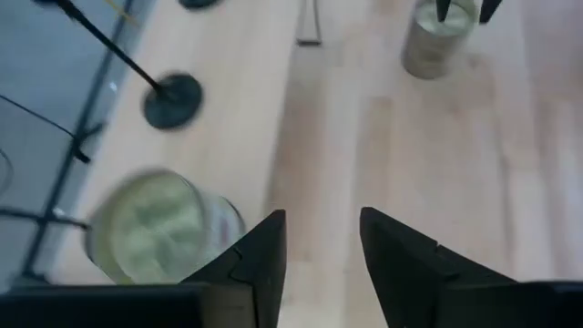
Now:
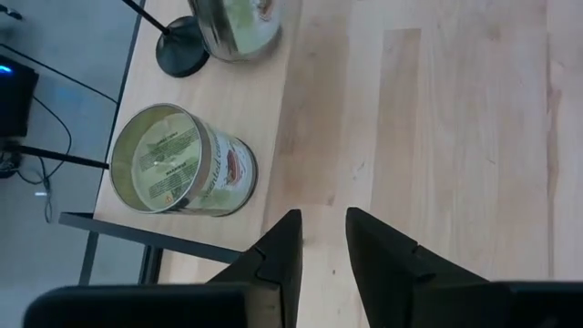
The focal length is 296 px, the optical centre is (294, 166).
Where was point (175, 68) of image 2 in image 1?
[162, 122]
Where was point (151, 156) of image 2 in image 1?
[136, 220]
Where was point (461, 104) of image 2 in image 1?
[429, 169]
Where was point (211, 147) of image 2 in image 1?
[208, 219]
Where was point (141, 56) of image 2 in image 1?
[125, 108]
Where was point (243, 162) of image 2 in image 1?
[233, 227]
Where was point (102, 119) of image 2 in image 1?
[52, 152]
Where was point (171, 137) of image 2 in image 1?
[161, 201]
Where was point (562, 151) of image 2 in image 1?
[516, 217]
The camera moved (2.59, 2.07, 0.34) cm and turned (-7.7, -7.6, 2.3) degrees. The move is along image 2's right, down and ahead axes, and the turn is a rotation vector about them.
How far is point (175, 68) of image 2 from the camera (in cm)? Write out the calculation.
Same point in image 1: (162, 122)
Lens distortion: small
Without the rotation = (162, 122) rotated by (7.7, 7.6, -2.3) degrees = (201, 88)
Shift in x = 201 - 175 = 26 px
Pixels from centre = 201 - 294 = -93 px
Depth = (focal length × move right - pixels from centre × move ahead) / shift = (296 × 2.59 - (-93) × 0.34) / 26 = (766.64 - (-31.62)) / 26 = 798.26 / 26 = 30.7 cm
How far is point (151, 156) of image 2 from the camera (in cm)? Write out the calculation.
Same point in image 1: (136, 220)
Lens distortion: small
Without the rotation = (136, 220) rotated by (7.7, 7.6, -2.3) degrees = (187, 183)
Shift in x = 187 - 151 = 36 px
Pixels from centre = 187 - 294 = -107 px
Depth = (focal length × move right - pixels from centre × move ahead) / shift = (296 × 2.59 - (-107) × 0.34) / 36 = (766.64 - (-36.38)) / 36 = 803.02 / 36 = 22.3 cm
